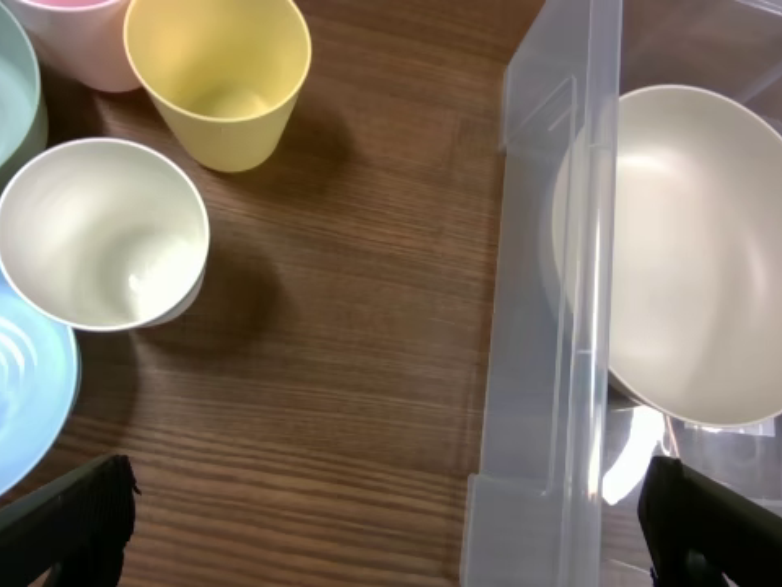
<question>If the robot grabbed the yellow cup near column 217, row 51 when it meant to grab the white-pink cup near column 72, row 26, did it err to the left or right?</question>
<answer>Right</answer>
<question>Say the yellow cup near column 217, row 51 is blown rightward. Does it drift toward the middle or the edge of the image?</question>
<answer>The middle</answer>
